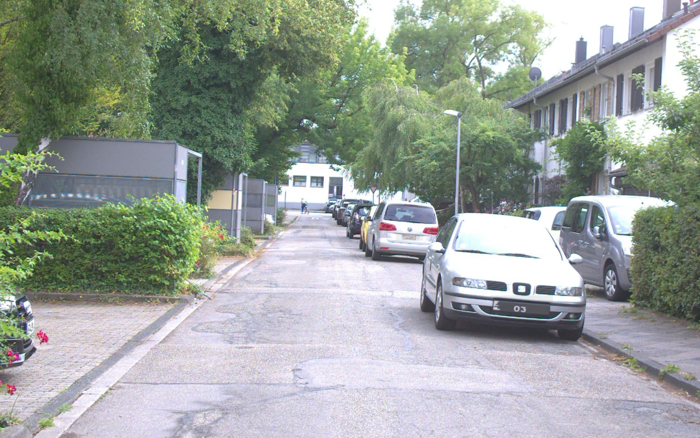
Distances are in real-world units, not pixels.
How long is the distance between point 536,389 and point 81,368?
3.98 m

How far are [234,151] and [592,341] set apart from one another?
19135 millimetres

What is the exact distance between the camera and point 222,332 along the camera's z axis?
1462 cm

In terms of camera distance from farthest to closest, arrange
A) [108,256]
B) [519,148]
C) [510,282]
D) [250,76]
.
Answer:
[519,148], [250,76], [108,256], [510,282]

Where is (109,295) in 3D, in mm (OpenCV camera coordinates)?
(-3380, 1065, 18055)

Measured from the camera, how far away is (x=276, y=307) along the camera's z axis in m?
17.8

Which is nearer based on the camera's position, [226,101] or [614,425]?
[614,425]

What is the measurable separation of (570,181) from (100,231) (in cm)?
2778

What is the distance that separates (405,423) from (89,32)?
1075 cm

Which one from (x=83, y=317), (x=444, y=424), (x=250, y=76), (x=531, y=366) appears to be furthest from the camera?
(x=250, y=76)

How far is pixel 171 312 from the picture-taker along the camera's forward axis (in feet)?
55.5

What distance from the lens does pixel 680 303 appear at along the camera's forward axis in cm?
1730

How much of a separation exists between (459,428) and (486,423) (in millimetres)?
345

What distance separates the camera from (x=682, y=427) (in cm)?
945

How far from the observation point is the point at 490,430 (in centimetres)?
879

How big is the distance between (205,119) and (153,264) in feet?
50.7

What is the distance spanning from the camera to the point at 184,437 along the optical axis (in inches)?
325

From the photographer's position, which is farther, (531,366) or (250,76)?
(250,76)

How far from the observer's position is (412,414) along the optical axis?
9175 mm

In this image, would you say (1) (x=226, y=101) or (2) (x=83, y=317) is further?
(1) (x=226, y=101)

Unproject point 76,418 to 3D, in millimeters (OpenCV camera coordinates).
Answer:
(-1902, 1377, 8920)

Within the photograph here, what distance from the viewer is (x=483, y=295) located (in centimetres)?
1463

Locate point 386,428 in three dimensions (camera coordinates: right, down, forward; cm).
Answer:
(25, 139, 858)
